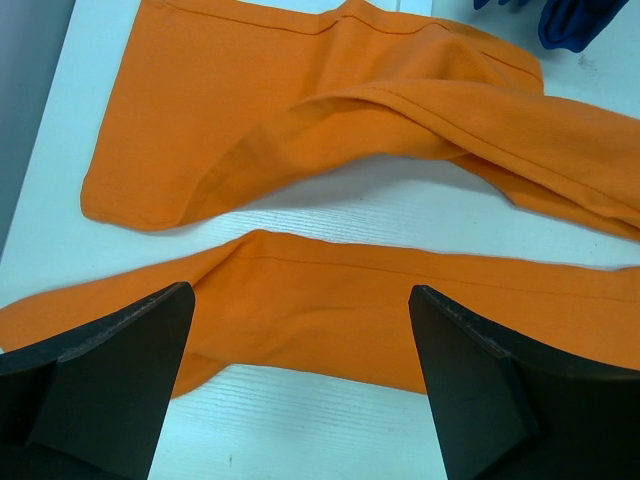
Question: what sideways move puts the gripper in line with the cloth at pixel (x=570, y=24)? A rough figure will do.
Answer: right by 207 mm

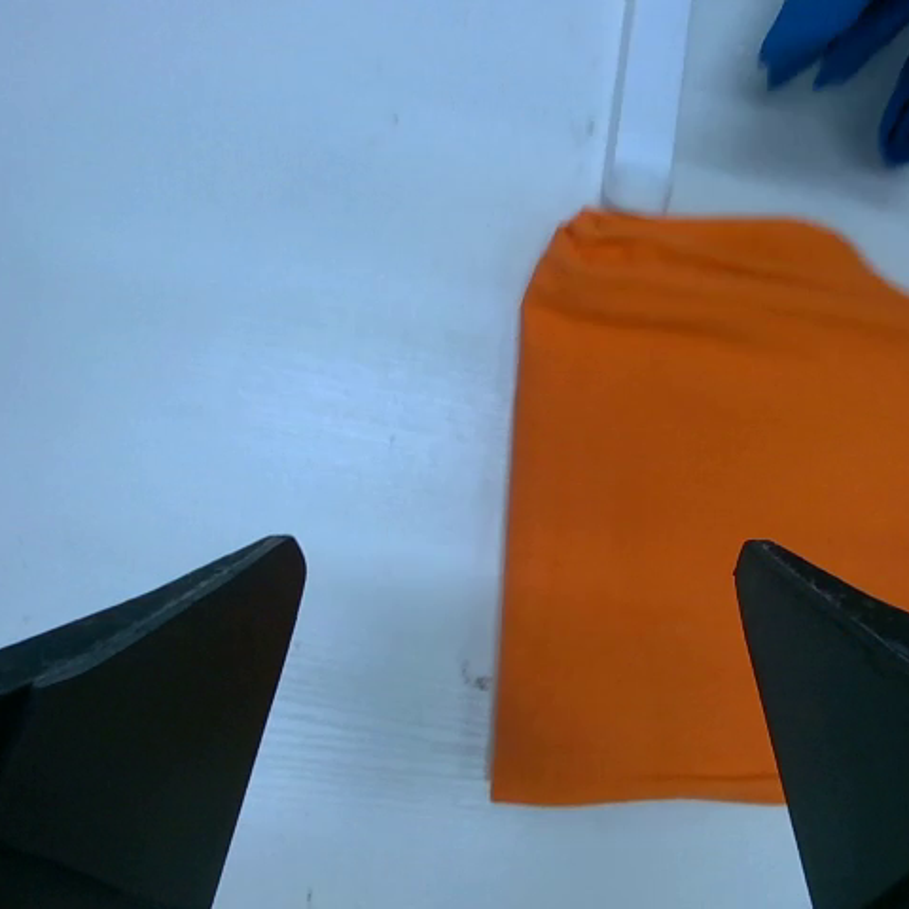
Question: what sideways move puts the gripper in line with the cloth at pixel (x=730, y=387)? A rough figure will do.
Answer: right by 92 mm

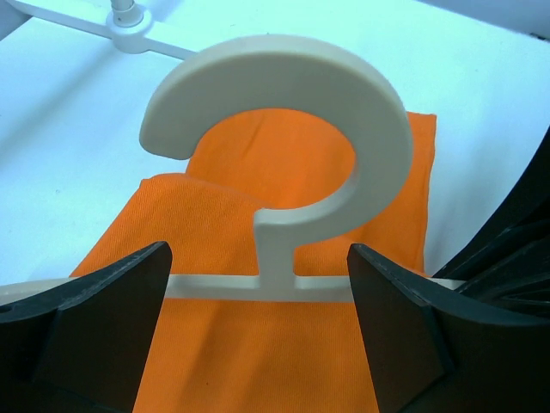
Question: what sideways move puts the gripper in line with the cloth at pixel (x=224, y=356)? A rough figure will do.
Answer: left by 25 mm

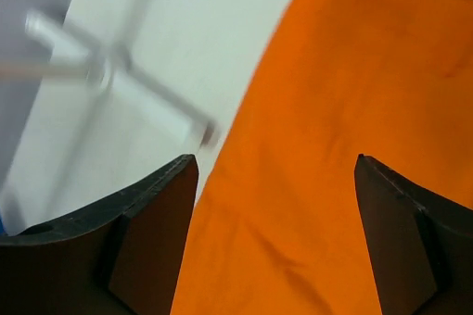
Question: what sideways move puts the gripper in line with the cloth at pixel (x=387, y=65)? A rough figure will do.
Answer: right by 91 mm

